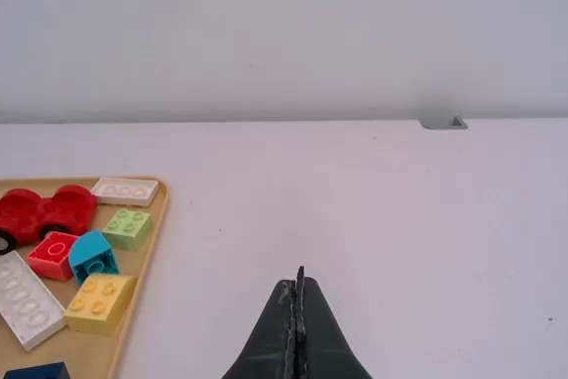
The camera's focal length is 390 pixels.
Annotating this image, I draw a line starting at the red block at pixel (x=49, y=258) and ending at the gripper. Does it head left or right? right
Answer false or true: in the wrist camera view, the gripper is to the left of the pale green block at pixel (x=128, y=230). false
